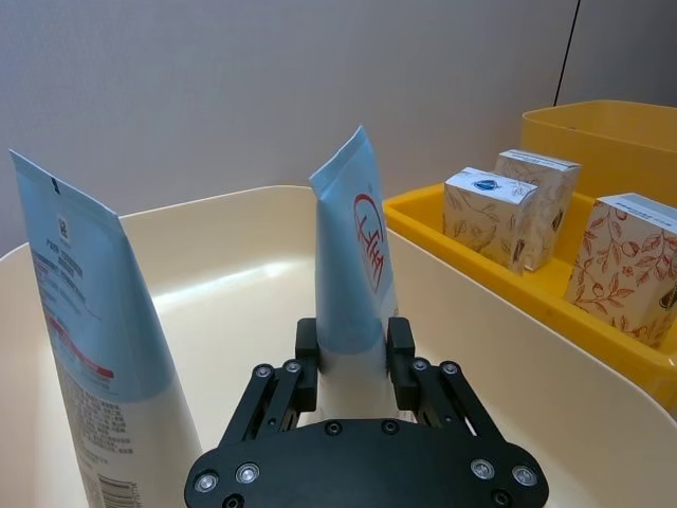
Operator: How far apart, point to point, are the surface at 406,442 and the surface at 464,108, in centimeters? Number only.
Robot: 43.3
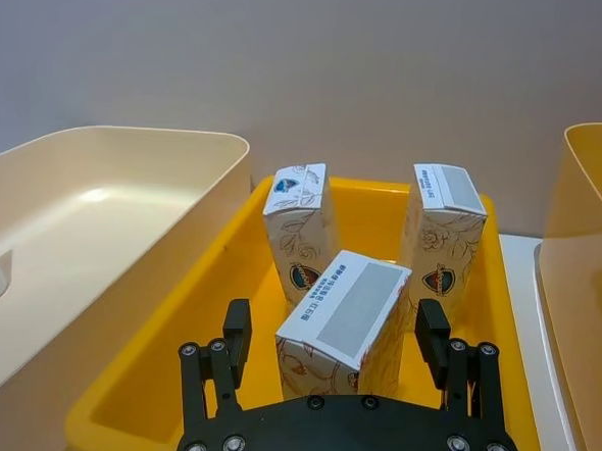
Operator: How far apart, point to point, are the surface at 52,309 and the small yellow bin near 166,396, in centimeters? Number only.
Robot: 17.3
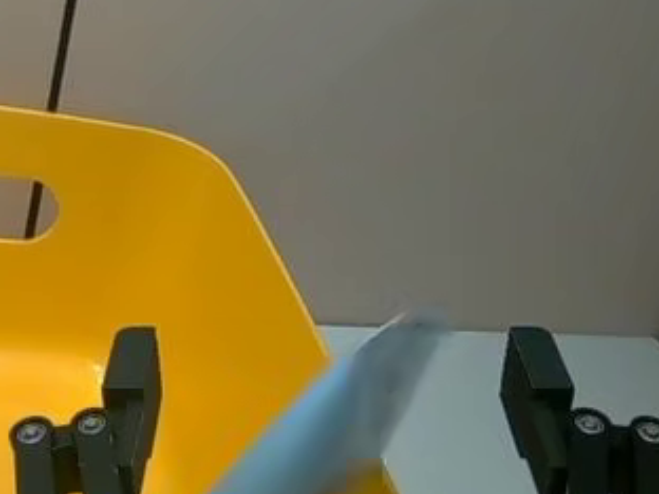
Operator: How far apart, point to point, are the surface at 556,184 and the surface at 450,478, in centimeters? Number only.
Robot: 17.0
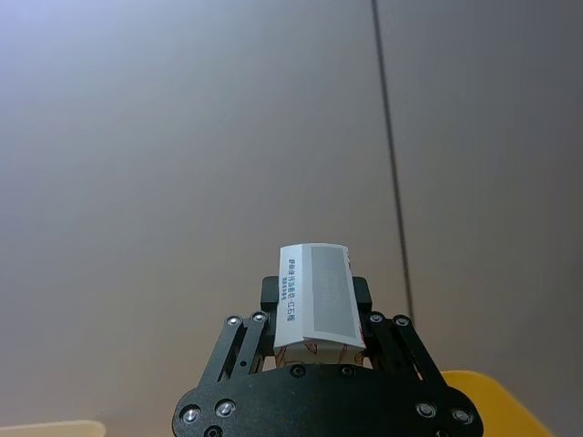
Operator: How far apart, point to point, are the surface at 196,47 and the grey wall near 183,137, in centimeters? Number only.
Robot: 10.8
